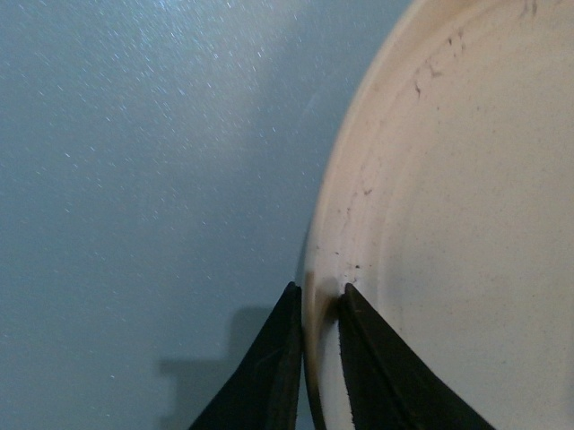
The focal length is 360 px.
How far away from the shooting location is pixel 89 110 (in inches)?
4.43

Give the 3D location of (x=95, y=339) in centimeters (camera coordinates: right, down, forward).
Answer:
(-6.3, 4.0, 11.8)

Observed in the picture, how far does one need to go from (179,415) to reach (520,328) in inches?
4.70

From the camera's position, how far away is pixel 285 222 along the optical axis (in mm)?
124

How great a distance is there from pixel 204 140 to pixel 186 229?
1.20 inches

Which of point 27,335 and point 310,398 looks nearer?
point 310,398

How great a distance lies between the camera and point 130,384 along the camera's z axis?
12.1 centimetres

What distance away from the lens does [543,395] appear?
121mm

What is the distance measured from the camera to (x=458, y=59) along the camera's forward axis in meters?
0.11

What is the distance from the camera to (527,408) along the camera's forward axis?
0.395 ft

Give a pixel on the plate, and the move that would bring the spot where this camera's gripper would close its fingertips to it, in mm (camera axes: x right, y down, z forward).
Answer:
[448,225], offset (41, -20, 9)

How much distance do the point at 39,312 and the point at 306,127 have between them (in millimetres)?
106

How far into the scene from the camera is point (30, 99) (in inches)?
4.32

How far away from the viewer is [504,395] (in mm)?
118

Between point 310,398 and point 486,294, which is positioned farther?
point 486,294

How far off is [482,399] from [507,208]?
6.3 cm

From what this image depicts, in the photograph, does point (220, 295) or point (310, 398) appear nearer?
point (310, 398)

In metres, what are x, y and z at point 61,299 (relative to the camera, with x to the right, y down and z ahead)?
(-0.073, 0.026, 0.115)
